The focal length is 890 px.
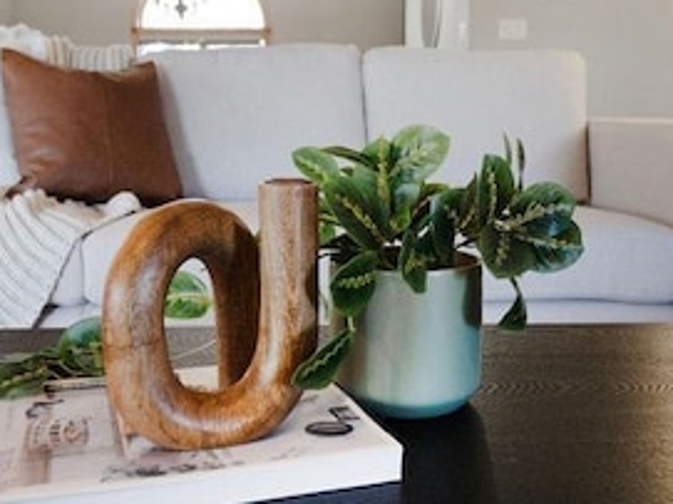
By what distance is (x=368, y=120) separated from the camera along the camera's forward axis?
2446mm

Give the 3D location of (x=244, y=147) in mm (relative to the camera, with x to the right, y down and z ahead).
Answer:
(-247, -280, 2362)

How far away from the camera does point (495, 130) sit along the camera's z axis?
2.38 m

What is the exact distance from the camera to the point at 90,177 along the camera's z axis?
2.10m

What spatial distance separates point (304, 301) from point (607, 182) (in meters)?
1.80

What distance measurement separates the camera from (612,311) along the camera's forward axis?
193 cm

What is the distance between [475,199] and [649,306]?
4.36 ft

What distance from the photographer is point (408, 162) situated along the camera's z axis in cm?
77

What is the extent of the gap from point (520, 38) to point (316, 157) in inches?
152

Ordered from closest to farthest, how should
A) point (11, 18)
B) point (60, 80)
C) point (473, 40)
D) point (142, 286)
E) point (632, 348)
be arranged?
point (142, 286)
point (632, 348)
point (60, 80)
point (473, 40)
point (11, 18)

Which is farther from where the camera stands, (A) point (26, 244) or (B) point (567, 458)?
(A) point (26, 244)

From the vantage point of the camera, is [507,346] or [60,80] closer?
[507,346]

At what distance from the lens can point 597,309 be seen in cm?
193

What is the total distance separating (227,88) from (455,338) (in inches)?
68.7

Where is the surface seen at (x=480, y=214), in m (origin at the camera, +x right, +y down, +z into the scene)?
(0.12, -0.03, 0.74)

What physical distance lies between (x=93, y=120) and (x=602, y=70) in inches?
121

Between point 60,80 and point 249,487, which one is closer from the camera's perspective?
point 249,487

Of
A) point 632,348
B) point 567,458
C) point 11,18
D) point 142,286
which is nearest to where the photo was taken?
point 142,286

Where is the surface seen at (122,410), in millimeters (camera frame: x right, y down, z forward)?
(-149, 110, 621)

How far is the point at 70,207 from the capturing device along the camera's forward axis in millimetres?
1998

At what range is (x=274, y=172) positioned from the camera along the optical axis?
2.35 metres

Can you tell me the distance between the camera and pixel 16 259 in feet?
5.83

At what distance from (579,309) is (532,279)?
0.44ft
